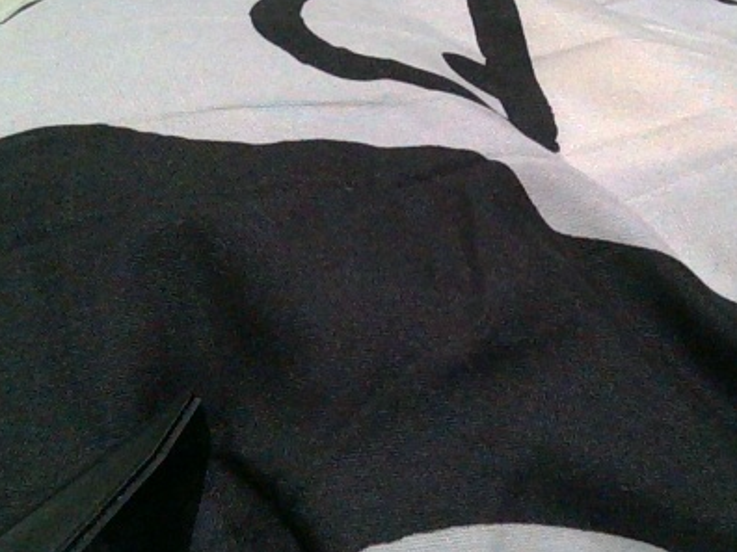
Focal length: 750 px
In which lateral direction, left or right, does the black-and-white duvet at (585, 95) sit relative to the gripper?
Right
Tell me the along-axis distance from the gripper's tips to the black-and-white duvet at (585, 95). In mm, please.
Approximately 121mm
